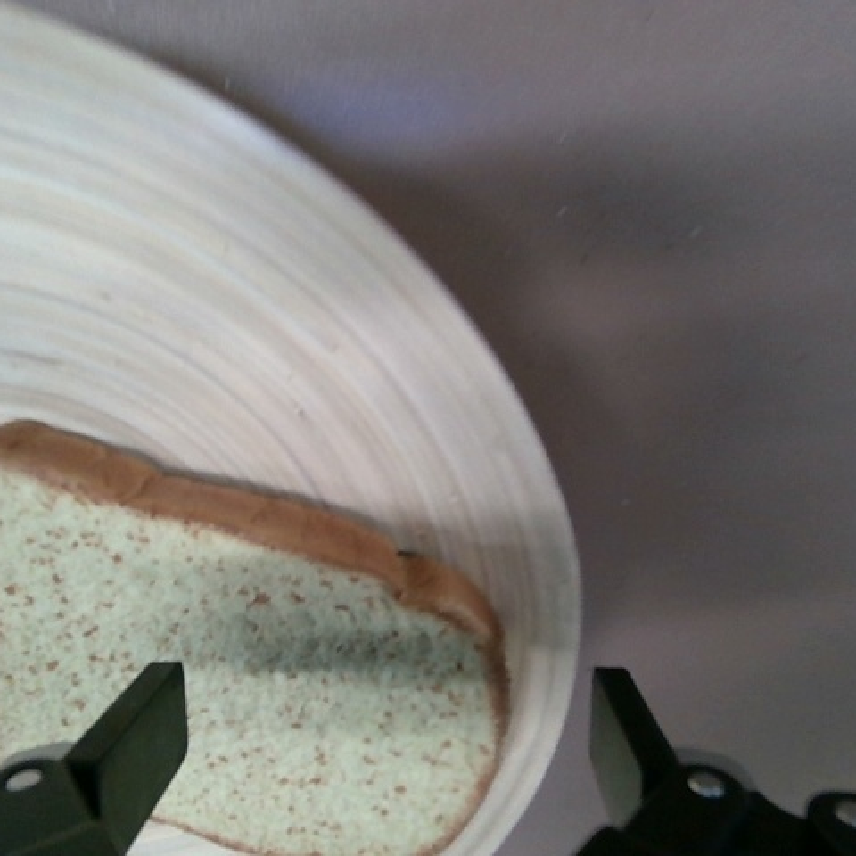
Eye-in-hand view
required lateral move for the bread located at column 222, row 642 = Left.
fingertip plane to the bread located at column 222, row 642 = 10 mm.
